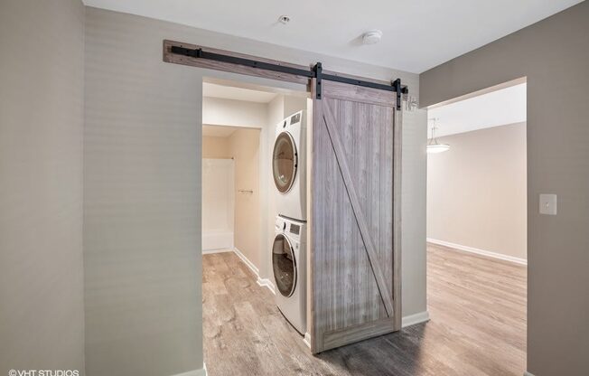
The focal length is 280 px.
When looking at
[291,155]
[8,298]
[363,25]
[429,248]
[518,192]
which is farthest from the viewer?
[429,248]

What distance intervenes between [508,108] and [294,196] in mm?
3487

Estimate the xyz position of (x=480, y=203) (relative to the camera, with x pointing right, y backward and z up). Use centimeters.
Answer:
(359, -541, -31)

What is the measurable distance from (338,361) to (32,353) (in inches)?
71.9

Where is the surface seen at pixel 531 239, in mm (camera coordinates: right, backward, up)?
(1571, -1854, -338)

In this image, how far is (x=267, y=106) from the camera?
373 centimetres

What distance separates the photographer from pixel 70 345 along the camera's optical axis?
1430 millimetres

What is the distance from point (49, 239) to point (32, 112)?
535 millimetres

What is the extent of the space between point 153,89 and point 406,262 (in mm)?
2500

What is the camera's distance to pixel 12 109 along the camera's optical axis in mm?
917

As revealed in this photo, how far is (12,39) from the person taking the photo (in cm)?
91

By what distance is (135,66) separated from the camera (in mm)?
1729

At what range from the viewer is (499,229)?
5.10m

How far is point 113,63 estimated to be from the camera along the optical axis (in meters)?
1.68

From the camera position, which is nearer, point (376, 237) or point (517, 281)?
point (376, 237)

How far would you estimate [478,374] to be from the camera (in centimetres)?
195

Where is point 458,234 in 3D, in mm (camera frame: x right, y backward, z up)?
(3428, -5852, -973)

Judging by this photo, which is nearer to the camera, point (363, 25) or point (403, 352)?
point (363, 25)

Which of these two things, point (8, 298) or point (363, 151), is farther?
point (363, 151)

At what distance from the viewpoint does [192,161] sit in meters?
1.87

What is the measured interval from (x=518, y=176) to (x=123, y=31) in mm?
5832

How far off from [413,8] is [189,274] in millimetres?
2175

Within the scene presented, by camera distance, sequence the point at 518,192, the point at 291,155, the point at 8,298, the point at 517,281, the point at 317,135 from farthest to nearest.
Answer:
the point at 518,192 → the point at 517,281 → the point at 291,155 → the point at 317,135 → the point at 8,298
